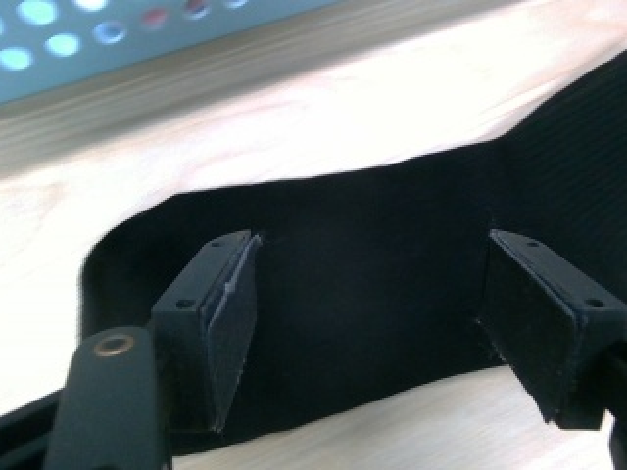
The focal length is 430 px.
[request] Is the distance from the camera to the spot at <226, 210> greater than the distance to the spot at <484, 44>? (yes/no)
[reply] No.
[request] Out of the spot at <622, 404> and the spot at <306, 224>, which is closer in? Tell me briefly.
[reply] Going with the spot at <622, 404>.
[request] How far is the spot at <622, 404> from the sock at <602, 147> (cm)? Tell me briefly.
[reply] Approximately 14.1 cm.
